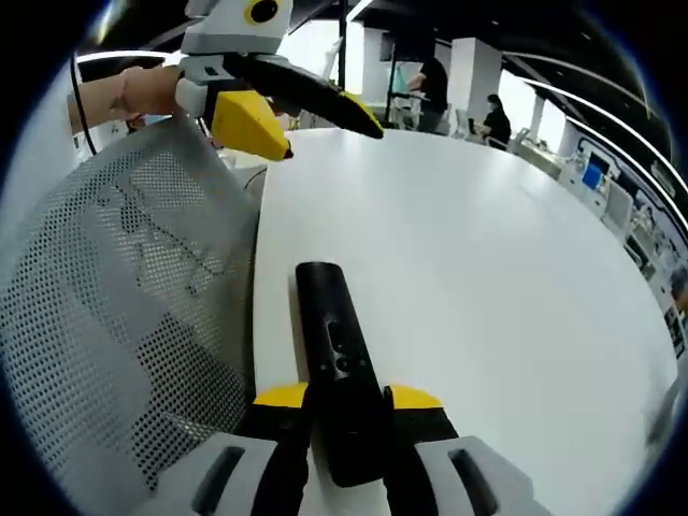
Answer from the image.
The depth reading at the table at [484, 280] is 19.3cm.
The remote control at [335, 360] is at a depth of 11.7cm.
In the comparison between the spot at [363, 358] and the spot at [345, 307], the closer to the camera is the spot at [363, 358].
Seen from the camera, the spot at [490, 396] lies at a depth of 11.7cm.
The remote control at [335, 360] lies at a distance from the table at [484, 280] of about 16.5cm.
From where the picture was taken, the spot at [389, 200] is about 28.6cm away.
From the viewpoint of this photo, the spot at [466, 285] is 18.8cm away.
